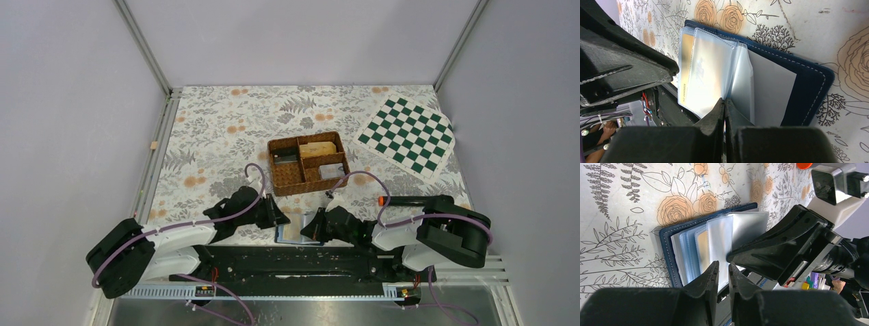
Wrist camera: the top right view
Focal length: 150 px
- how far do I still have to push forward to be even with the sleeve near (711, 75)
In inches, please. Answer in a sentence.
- Looking down the gripper's axis, the fingertips are behind the sleeve near (711, 75) by 0.7 inches.
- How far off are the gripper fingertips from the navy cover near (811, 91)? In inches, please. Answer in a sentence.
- The separation between the fingertips and the navy cover near (811, 91) measures 3.2 inches.
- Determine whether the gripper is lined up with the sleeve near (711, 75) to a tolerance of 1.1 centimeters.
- no
